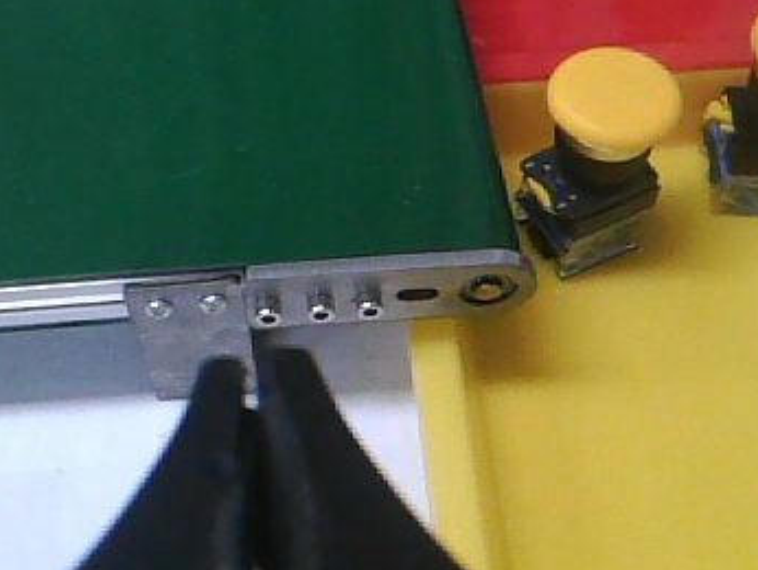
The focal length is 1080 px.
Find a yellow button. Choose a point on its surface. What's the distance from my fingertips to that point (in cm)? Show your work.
Where the fingertips would meet: pixel (278, 439), depth ~ 11.7 cm
Yellow button: pixel (612, 97), depth ~ 31.5 cm
Forward = object depth - fingertip depth = 31.5 - 11.7 = 19.8 cm
Right of the fingertips ~ 10.2 cm
Down from the fingertips ~ -4.5 cm
Straight-line distance = sqrt(forward**2 + right**2 + down**2) = sqrt(19.8**2 + 10.2**2 + (-4.5)**2) = 22.7 cm
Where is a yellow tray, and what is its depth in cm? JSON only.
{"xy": [693, 452], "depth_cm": 32.6}
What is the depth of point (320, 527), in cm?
7.9
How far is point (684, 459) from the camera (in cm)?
32.5
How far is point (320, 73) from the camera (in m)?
0.339
